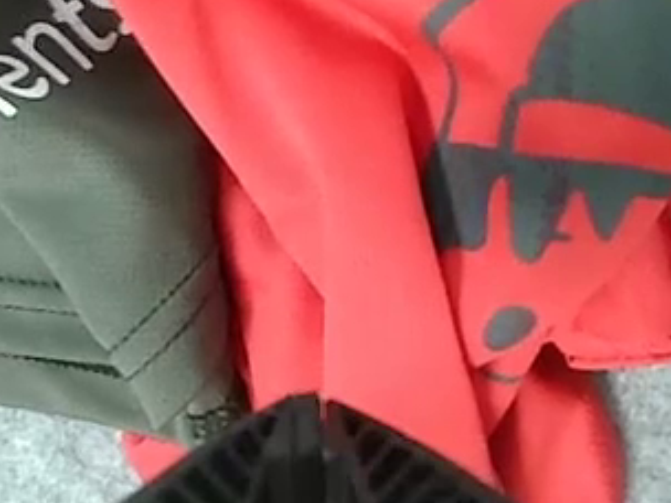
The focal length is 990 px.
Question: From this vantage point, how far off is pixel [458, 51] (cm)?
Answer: Roughly 16.4 centimetres from the viewpoint.

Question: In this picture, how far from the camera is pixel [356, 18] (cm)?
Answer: Around 18.3 centimetres.

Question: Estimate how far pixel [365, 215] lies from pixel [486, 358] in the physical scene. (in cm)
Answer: Around 3.4 centimetres, point to point.

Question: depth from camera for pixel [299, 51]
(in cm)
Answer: Looks like 18.5 centimetres.

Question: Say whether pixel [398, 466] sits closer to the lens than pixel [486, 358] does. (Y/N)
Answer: Y

